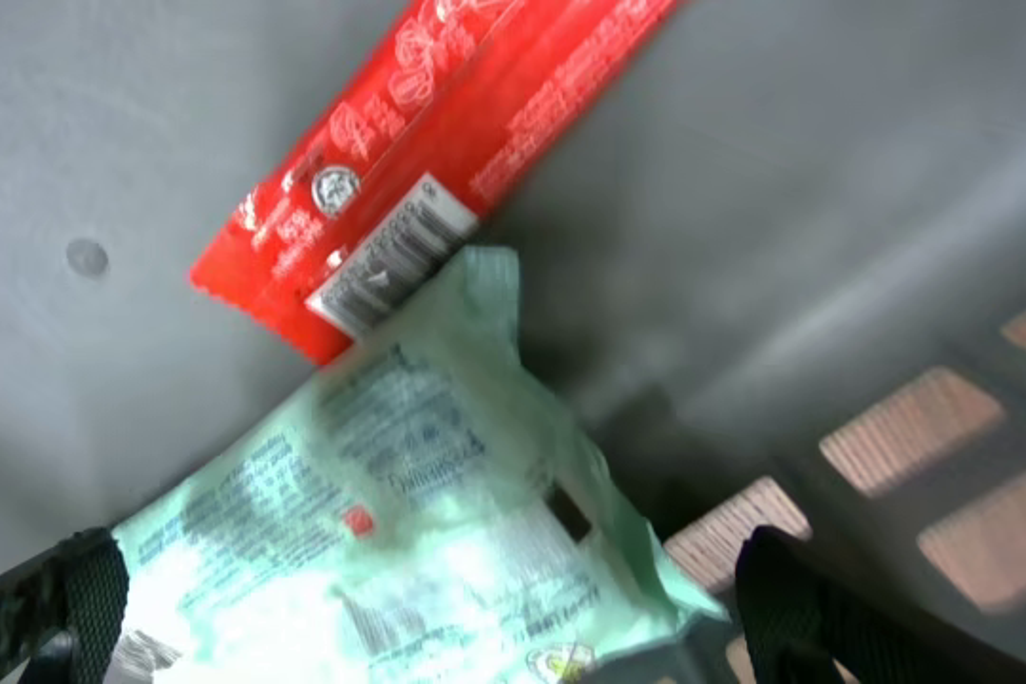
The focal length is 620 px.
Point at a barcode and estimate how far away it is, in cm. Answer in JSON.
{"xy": [422, 230], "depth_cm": 10.7}
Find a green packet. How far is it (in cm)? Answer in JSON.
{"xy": [409, 542], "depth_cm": 10.9}
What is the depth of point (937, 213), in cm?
11.3
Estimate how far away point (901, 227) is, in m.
0.114
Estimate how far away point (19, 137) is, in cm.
9.4
